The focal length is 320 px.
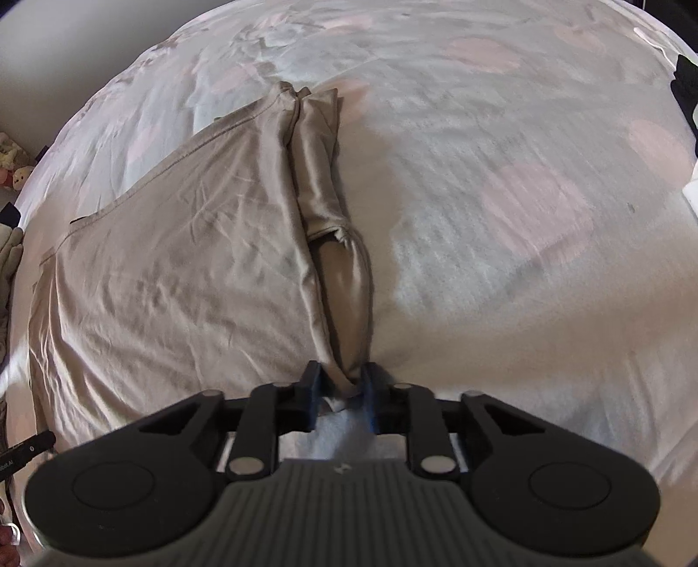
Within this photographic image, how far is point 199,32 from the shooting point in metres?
0.54

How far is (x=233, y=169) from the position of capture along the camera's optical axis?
0.24m

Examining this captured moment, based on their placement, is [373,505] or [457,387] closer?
[373,505]

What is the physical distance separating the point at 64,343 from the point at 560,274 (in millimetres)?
430

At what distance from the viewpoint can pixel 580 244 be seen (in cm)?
14.7

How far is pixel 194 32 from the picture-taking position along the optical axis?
0.56 meters

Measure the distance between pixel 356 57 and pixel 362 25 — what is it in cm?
9.0

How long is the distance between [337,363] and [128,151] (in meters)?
0.43

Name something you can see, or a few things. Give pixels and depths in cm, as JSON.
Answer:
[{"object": "garment", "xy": [174, 261], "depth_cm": 23.1}]

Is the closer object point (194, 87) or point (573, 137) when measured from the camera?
point (573, 137)

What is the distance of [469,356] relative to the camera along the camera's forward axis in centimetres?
14.7

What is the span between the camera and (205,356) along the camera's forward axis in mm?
191

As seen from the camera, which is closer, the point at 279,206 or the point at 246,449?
the point at 246,449

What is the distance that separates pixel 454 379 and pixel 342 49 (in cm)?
33.5

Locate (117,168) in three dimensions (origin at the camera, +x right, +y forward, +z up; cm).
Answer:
(-31.0, 34.5, 17.3)

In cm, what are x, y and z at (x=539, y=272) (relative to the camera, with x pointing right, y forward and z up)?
(10.3, 15.0, 1.1)

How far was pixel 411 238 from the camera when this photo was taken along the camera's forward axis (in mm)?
178

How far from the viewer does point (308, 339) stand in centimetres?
17.2
